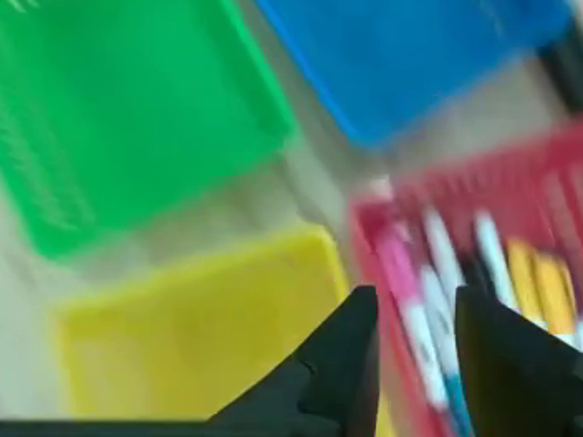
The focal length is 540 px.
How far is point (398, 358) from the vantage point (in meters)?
0.245

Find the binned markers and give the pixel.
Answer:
(446,283)

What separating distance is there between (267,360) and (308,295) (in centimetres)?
3.6

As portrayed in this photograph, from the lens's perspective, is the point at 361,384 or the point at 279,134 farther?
the point at 279,134

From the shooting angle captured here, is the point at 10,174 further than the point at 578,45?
No

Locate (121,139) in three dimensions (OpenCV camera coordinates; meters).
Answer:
(-0.082, -0.039, 0.278)

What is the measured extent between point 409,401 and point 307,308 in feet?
0.212

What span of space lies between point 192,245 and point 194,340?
4.5 centimetres

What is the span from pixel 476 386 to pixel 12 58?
276 mm

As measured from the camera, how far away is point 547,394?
6.1cm

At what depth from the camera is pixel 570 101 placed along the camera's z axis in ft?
0.850

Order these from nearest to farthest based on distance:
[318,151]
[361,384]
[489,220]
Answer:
[361,384] → [489,220] → [318,151]

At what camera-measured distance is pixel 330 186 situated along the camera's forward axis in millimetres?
271

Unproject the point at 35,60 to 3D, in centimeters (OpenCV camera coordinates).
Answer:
(-12.6, -7.9, 28.5)

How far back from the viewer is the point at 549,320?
24.1 cm

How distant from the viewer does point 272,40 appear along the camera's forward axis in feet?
0.922

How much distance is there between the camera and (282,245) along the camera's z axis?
21.3 cm

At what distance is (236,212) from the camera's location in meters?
0.273
